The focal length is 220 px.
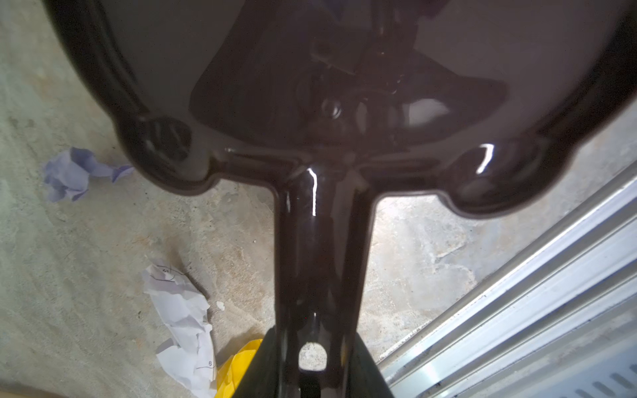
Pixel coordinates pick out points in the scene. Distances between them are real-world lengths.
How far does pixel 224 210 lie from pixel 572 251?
20.0 centimetres

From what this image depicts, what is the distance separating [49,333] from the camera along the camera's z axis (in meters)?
0.234

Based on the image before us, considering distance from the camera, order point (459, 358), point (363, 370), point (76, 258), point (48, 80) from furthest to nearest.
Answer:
1. point (76, 258)
2. point (459, 358)
3. point (48, 80)
4. point (363, 370)

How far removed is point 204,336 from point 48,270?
0.155 m

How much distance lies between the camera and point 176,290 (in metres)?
0.154

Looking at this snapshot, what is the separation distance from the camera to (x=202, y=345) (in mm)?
175

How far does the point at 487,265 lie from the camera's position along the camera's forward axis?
132 millimetres

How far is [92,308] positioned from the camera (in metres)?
0.207

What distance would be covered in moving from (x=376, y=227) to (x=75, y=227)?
0.732 ft

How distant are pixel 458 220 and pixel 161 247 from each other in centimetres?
19.9

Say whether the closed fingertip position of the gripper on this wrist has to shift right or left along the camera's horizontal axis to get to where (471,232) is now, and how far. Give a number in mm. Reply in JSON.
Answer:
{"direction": "right", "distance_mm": 94}

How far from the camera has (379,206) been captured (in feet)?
0.421

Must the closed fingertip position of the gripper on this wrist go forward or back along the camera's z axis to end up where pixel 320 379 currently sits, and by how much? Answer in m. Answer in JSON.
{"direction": "back", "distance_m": 0.028}

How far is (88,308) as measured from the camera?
0.207 m

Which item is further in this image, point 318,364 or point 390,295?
point 390,295

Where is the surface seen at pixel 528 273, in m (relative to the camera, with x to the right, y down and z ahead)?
(0.127, 0.033, 0.128)

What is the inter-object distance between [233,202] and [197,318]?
9.4 cm

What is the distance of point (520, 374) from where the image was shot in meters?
0.154

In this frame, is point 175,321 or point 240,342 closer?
point 175,321

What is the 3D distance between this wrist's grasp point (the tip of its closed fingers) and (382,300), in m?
0.079

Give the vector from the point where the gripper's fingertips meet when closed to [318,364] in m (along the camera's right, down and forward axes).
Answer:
(0.004, -0.001, -0.016)

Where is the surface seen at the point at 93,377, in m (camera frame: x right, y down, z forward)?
(-0.250, 0.179, 0.256)

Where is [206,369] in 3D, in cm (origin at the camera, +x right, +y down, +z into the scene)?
(-8.4, 12.0, 18.2)

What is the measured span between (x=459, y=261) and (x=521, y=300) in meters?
0.044

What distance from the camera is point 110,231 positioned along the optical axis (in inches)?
6.55

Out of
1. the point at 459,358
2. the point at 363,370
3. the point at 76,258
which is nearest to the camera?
the point at 363,370

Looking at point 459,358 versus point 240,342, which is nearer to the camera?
point 459,358
